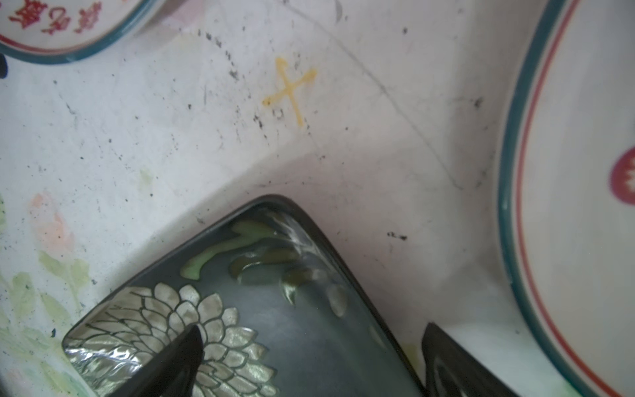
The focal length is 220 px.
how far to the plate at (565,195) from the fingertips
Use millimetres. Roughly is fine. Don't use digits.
One hundred eight millimetres

